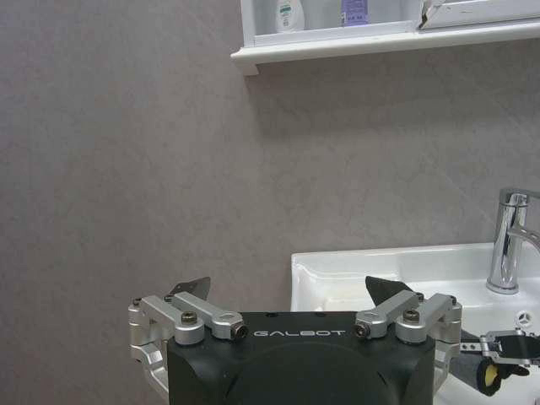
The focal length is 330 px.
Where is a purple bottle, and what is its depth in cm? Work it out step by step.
Position in the image: (357, 14)
Edge pixels: (342, 13), (367, 13)
Apparent size = 367 - 342 = 25 px
Real size ≈ 4.0 cm
Depth = focal length * real size / apparent size = 330 * 4.0 / 25 = 52.8 cm
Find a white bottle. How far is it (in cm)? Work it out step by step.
Position in the image: (289, 14)
Edge pixels: (276, 16), (304, 16)
Apparent size = 304 - 276 = 28 px
Real size ≈ 4.6 cm
Depth = focal length * real size / apparent size = 330 * 4.6 / 28 = 54.2 cm
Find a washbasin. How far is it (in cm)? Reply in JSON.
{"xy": [329, 278], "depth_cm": 66.4}
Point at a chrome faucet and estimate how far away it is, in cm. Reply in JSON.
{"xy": [510, 232], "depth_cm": 57.9}
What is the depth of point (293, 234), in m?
0.702
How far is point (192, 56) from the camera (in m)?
0.639
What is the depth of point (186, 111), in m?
0.661
